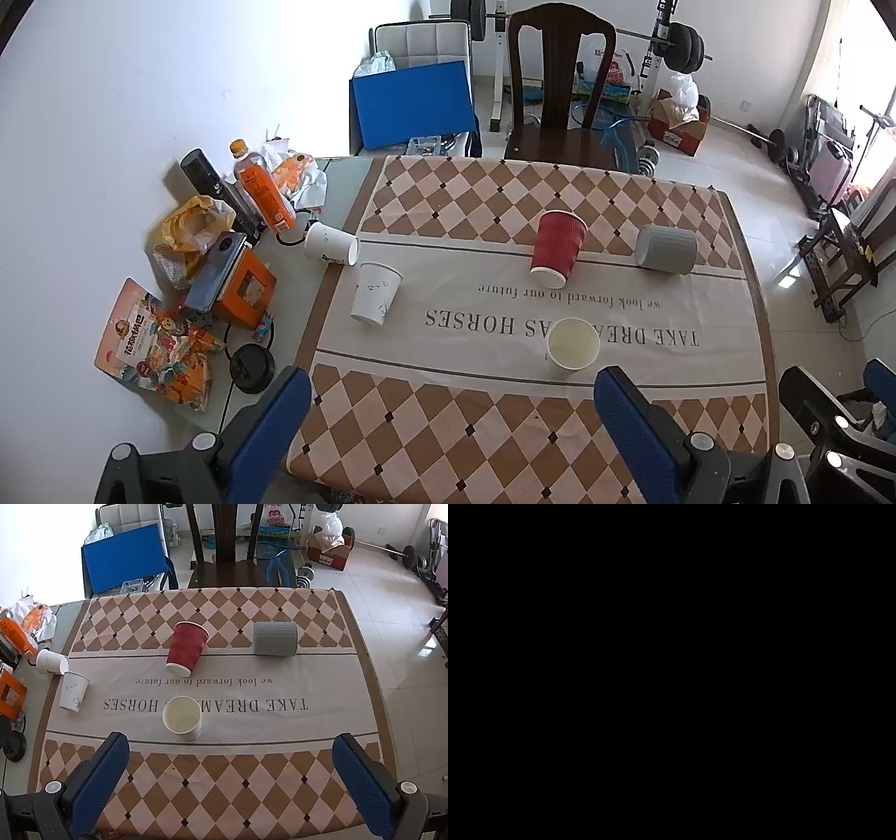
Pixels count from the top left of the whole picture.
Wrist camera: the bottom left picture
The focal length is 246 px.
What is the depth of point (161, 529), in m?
1.193
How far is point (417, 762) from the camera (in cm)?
104.7
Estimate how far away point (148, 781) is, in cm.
44.2
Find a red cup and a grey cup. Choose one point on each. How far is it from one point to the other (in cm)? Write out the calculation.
Red cup: at (187, 649), depth: about 54.2 cm
Grey cup: at (275, 639), depth: about 54.8 cm
Difference across the image: about 19.9 cm
Depth difference = 54.8 - 54.2 = 0.6 cm
Total distance = sqrt(difference across the image^2 + depth difference^2) = sqrt(19.9^2 + 0.6^2) = 19.9 cm
